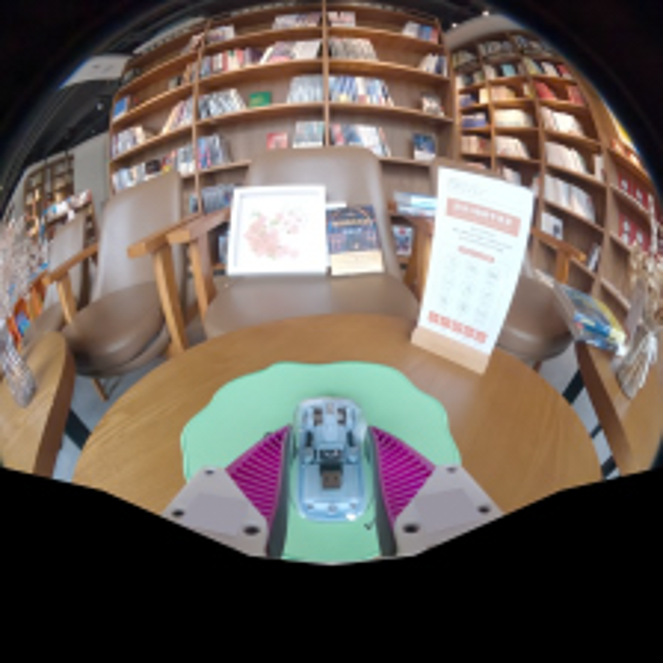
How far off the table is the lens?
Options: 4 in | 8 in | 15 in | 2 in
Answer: 8 in
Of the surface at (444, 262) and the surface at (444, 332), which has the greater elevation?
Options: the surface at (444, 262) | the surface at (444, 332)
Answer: the surface at (444, 262)
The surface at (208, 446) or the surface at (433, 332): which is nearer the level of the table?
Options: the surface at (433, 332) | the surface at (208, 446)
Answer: the surface at (208, 446)
